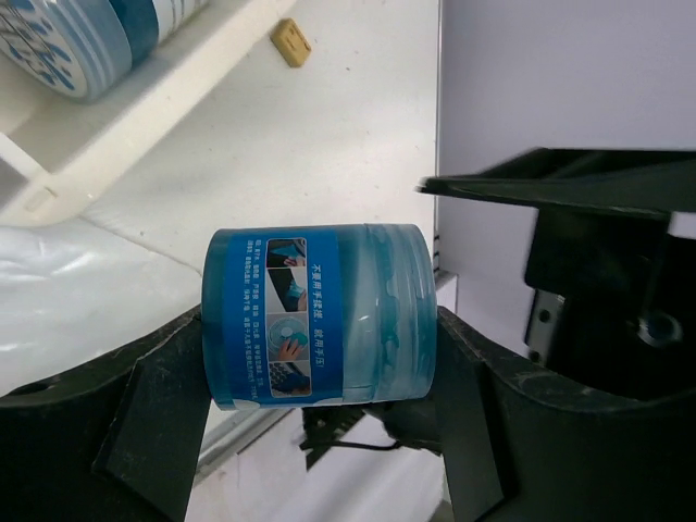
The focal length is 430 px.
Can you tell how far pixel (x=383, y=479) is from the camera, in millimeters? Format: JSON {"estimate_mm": 738}
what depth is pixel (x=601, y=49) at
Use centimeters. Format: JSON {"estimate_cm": 50.6}
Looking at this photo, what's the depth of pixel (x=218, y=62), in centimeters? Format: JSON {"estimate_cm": 15.8}
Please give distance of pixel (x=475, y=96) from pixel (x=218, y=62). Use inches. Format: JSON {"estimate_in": 21.2}
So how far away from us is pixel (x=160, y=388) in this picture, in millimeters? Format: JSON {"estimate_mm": 97}
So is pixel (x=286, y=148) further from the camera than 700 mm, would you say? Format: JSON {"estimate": false}
